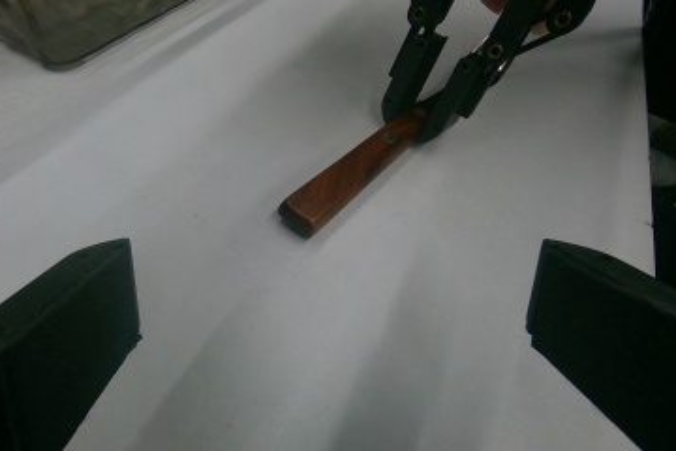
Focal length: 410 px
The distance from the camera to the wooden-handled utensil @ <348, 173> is 16.1 cm.
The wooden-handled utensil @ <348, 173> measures 1.5 cm across.
